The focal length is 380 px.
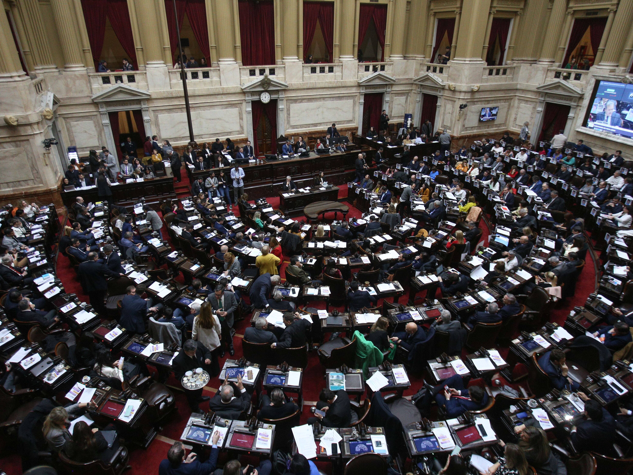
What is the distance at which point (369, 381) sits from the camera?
21.6 feet

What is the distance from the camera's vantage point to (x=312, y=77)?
20.4 m

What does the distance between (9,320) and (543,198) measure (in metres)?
15.8

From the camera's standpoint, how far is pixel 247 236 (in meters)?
11.8

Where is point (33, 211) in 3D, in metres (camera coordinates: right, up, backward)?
(-9.35, 0.87, -12.36)

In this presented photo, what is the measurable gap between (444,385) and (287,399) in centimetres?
261

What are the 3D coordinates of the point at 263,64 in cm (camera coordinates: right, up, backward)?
(-283, 910, -2009)

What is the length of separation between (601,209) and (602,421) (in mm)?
9319

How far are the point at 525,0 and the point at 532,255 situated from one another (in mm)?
16862

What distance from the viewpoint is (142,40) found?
17077mm

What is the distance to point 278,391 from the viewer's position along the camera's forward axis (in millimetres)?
5714

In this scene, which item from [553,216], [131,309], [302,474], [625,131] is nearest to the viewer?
[302,474]

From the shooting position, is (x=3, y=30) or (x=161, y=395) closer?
(x=161, y=395)

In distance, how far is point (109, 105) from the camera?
16812mm

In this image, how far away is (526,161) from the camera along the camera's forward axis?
56.6 ft

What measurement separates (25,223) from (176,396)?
26.5 feet

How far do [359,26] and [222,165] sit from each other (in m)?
11.8

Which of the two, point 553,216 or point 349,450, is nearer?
point 349,450

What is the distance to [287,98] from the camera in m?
20.2

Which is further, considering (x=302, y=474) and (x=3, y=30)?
(x=3, y=30)

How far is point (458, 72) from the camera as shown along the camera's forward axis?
20.2m

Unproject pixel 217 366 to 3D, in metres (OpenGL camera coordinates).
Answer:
(-2.06, -2.69, -7.92)

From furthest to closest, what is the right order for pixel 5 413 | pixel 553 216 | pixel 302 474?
pixel 553 216 → pixel 5 413 → pixel 302 474
